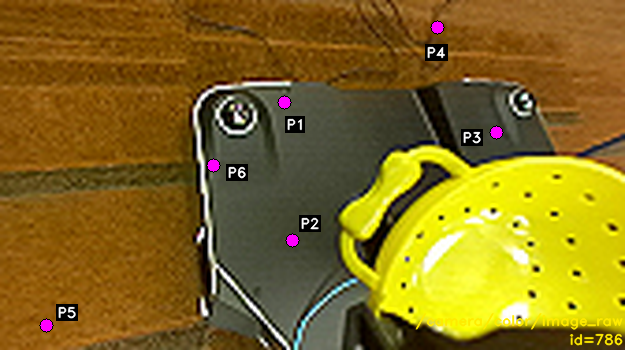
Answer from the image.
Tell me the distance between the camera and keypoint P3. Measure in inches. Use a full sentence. By my estimate, keypoint P3 is 24.8 inches from the camera.
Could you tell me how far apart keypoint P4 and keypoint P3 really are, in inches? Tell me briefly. Straight-line distance, keypoint P4 to keypoint P3: 21.5 inches.
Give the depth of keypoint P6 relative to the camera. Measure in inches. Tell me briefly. Keypoint P6 sits 17.3 inches from the camera.
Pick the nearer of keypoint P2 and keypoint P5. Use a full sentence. From the camera's viewpoint, the closer of keypoint P2 and keypoint P5 is keypoint P2.
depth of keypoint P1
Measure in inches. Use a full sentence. The range from the camera to keypoint P1 is 19.7 inches.
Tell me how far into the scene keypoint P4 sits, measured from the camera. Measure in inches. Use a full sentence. The distance from the camera to keypoint P4 is 40.5 inches.
